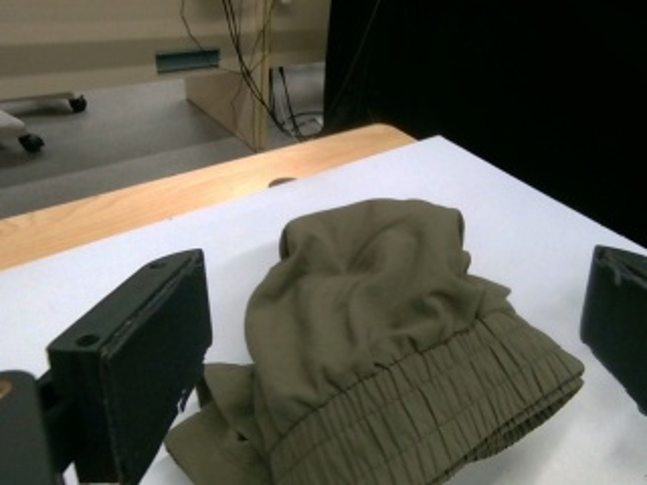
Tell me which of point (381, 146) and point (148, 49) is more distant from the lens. point (148, 49)
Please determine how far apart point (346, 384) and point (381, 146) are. 485 millimetres
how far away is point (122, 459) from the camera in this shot 65 millimetres
